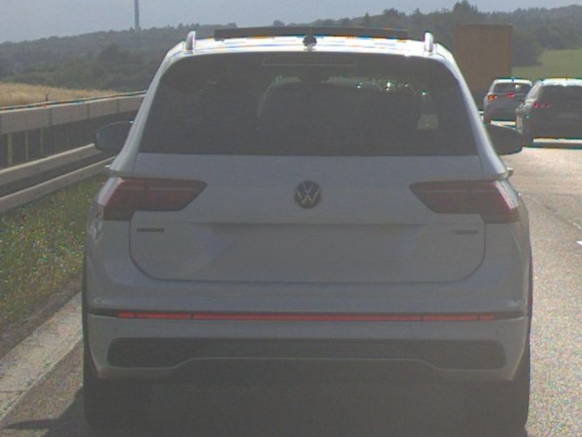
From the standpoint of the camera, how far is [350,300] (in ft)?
36.1

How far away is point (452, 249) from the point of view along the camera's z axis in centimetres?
1081

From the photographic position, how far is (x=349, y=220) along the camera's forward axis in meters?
11.0

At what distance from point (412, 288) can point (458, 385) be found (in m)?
0.40

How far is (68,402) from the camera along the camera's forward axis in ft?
43.2

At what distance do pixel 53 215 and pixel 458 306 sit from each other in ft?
40.6

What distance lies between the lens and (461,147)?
1082 centimetres

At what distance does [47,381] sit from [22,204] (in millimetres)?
6898

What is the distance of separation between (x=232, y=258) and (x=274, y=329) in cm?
31

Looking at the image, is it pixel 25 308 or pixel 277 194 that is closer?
pixel 277 194

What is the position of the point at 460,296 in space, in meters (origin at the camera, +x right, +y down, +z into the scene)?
(0.65, 0.30, 11.03)

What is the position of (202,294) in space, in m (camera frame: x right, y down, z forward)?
(-0.34, 0.29, 11.05)

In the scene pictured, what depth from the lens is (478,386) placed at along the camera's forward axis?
35.2 ft

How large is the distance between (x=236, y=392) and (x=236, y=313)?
30 cm

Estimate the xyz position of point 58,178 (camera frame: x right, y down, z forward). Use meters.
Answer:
(-1.91, -0.32, 23.69)

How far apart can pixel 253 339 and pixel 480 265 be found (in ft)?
2.95

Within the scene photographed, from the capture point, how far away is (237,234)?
10.8m

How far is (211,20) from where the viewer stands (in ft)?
35.0

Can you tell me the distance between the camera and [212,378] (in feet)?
35.3

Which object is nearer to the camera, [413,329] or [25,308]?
[413,329]
